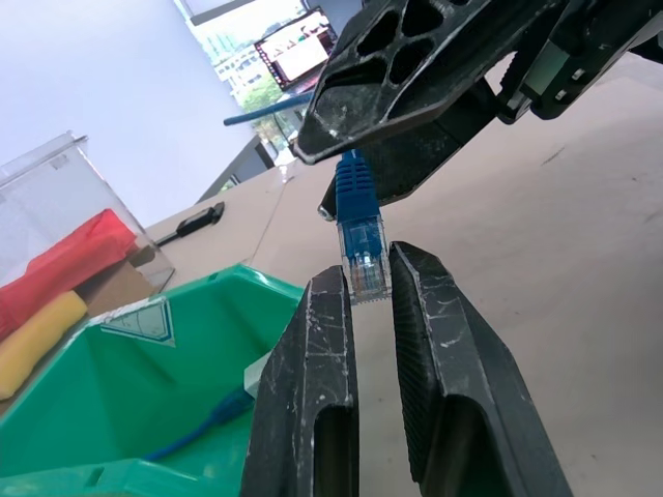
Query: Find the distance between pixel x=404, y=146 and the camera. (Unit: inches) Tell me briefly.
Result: Roughly 5.2 inches.
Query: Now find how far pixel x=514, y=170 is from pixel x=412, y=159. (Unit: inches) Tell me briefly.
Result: Straight line: 7.7 inches.
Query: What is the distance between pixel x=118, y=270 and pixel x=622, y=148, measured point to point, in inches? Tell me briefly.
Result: Close to 18.6 inches.
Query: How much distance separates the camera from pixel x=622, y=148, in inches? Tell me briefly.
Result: Approximately 10.0 inches.
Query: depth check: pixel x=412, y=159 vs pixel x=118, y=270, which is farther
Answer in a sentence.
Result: The more distant is pixel x=118, y=270.
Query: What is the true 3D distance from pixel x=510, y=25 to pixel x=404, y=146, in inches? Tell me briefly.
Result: About 2.2 inches apart.
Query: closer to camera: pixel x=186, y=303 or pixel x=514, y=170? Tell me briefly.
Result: Closer: pixel x=186, y=303
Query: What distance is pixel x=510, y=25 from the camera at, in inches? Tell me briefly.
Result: 3.1 inches.
